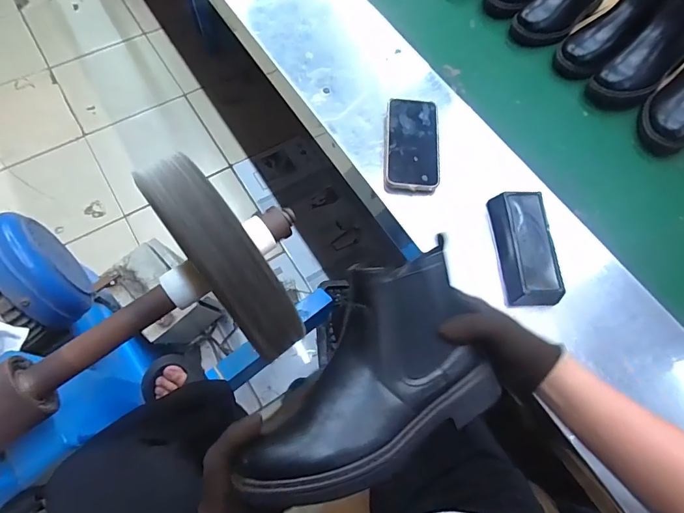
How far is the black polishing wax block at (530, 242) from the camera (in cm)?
54.5
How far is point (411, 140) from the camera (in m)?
0.622
